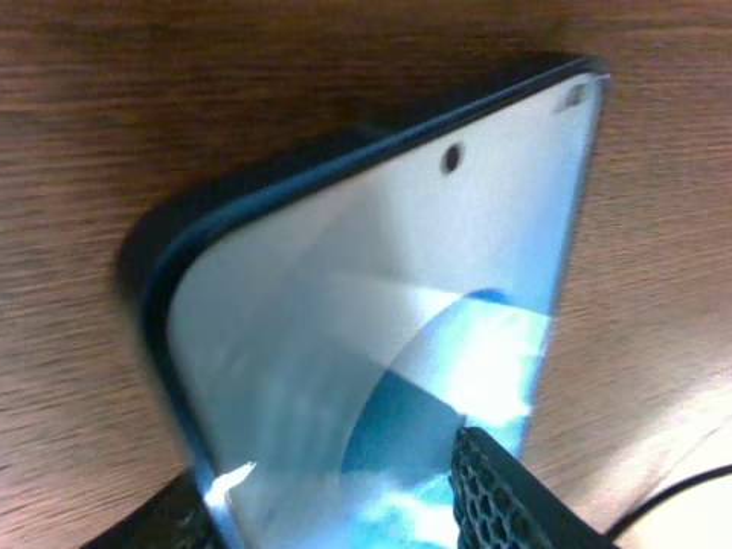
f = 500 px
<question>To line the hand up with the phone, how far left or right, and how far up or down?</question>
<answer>0.3 cm left / 4.0 cm up</answer>
